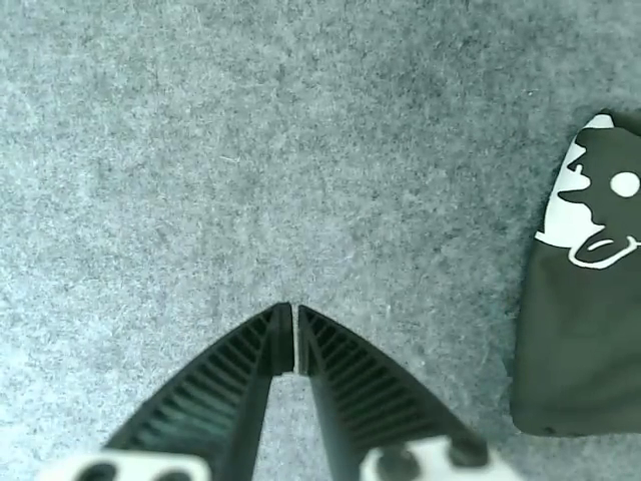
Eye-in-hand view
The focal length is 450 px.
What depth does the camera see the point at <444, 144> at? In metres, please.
0.218 meters
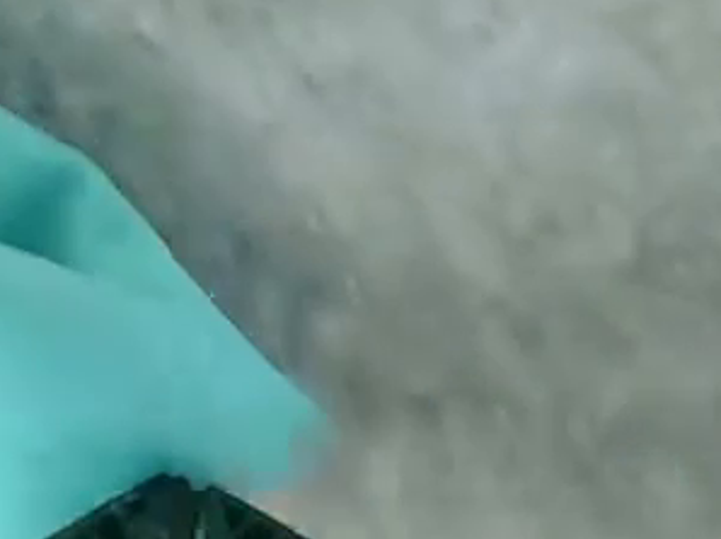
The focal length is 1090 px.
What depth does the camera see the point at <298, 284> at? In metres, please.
0.146 meters
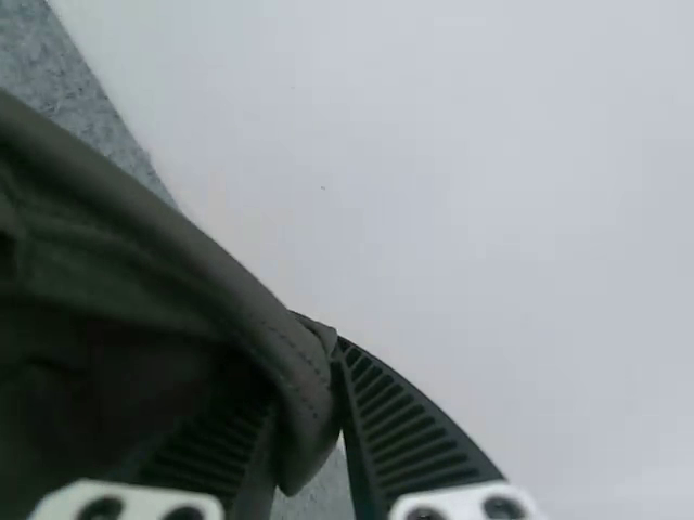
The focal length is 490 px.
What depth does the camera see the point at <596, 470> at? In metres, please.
0.484 meters
